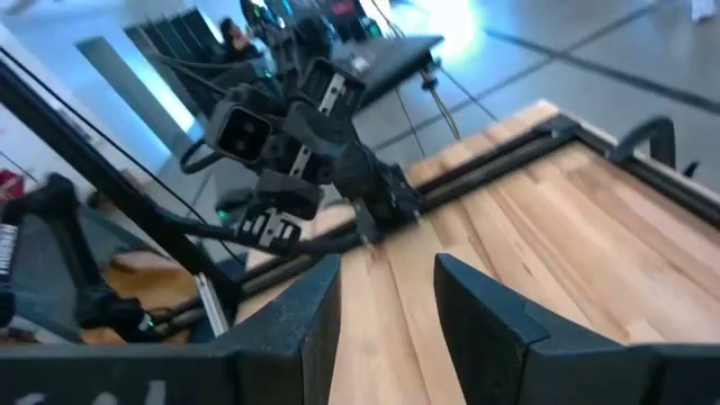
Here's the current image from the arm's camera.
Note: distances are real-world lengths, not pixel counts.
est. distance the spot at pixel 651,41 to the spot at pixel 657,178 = 249.2 cm.
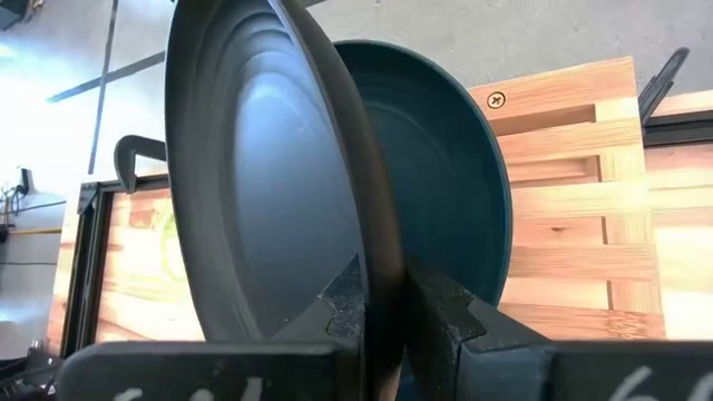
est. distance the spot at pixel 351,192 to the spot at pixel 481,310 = 3.5 cm.
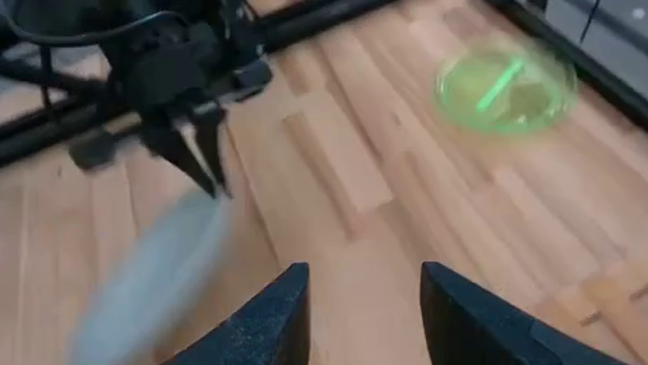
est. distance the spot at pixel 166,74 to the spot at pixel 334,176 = 21.7 cm.
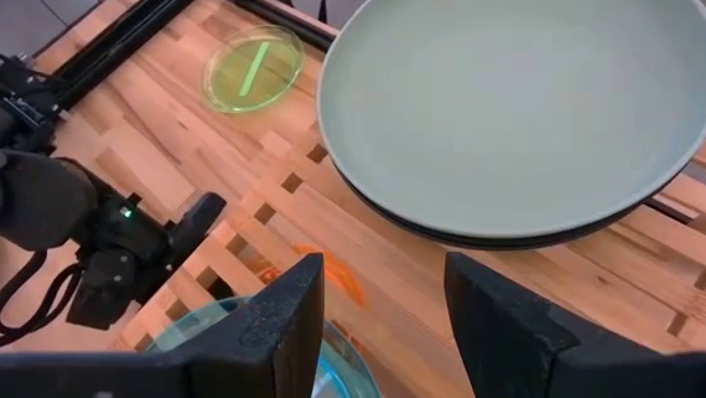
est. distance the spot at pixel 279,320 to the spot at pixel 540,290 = 18.0 cm.
